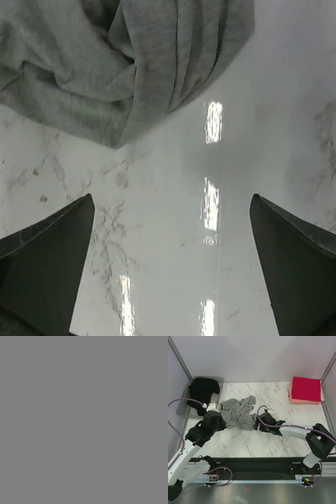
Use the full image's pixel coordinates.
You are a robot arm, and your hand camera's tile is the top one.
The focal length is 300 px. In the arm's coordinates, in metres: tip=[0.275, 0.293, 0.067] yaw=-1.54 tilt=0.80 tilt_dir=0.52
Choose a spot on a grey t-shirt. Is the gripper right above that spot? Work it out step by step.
Grey t-shirt: pixel (102, 56)
Going straight down, the gripper lands at: (209, 179)
Offset right in the picture: about -0.050 m
Offset up in the picture: about 0.077 m
Picture right, in the arm's axes = (cos(yaw), sin(yaw)) = (cos(-1.54), sin(-1.54)) = (0.031, -1.000)
Picture up, in the arm's axes = (-sin(yaw), cos(yaw)) = (1.000, 0.031)
Move = offset right * picture right + offset up * picture up = -0.050 * (0.031, -1.000) + 0.077 * (1.000, 0.031) = (0.075, 0.052) m
Target = tip + move = (0.275, 0.293) + (0.075, 0.052) = (0.350, 0.345) m
Distance to move = sqrt(0.075^2 + 0.052^2) = 0.091 m
Lined up (within 0.02 m)? 0.091 >= 0.02, so no
